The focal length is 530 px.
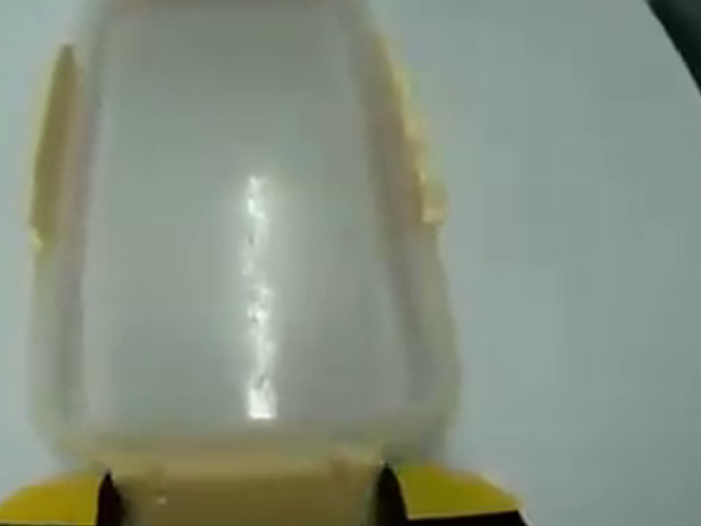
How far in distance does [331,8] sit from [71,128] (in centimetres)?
11.0

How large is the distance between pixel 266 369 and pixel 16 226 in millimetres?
89

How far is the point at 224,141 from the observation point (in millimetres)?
165

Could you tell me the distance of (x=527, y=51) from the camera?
0.200 metres

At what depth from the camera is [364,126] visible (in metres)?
0.174

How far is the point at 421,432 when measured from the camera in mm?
137

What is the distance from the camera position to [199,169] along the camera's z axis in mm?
159

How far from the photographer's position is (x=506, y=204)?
0.168m

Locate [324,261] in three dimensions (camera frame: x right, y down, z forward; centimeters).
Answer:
(-0.8, 0.0, 15.3)

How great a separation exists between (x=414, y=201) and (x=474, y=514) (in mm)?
101

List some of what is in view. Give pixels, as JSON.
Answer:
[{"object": "clear container", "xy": [244, 226]}]

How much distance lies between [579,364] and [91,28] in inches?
8.29

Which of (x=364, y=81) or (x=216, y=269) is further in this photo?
(x=364, y=81)

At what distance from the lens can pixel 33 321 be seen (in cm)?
13.1

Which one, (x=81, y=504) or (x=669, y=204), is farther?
(x=669, y=204)

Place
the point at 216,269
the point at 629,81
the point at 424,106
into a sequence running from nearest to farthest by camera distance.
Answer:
the point at 216,269
the point at 424,106
the point at 629,81

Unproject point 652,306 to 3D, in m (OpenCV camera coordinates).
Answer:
(0.106, 0.016, 0.163)

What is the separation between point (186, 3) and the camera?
18.6cm
